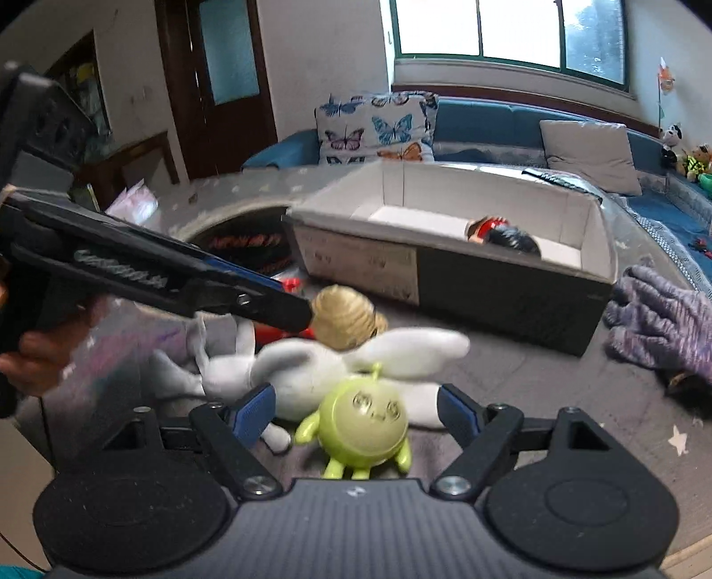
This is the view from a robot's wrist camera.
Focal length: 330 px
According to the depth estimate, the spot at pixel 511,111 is 149 cm from the camera.
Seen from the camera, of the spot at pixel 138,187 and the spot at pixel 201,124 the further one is the spot at pixel 201,124.
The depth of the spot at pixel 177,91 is 188 cm.
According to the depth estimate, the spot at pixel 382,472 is 17 cm from the camera.
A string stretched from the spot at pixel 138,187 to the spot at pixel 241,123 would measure 205 cm.
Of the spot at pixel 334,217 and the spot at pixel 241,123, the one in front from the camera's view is the spot at pixel 334,217.
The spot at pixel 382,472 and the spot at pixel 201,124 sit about 291 cm from each other.
